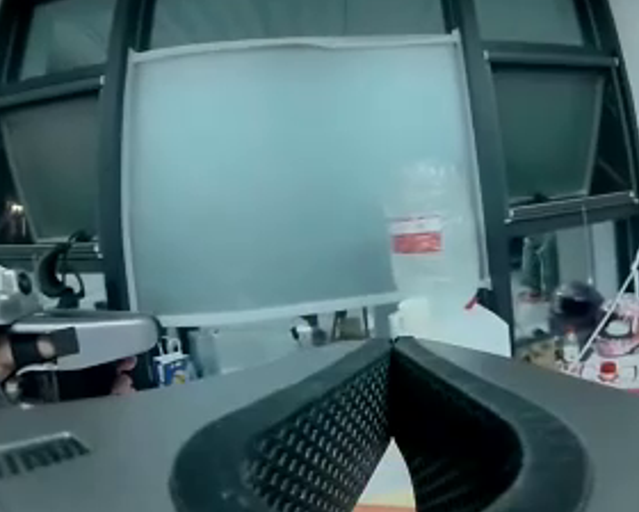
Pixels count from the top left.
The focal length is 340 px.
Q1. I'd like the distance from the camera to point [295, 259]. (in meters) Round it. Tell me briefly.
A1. Point [295, 259] appears at a camera distance of 1.5 meters.

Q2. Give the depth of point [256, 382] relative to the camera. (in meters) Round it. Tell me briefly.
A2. The z-distance from the camera to point [256, 382] is 0.1 meters.

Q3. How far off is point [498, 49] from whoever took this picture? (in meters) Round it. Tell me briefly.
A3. In camera coordinates, point [498, 49] has a depth of 1.2 meters.

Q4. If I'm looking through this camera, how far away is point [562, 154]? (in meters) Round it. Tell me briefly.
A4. From the viewpoint of this photo, point [562, 154] is 1.5 meters away.

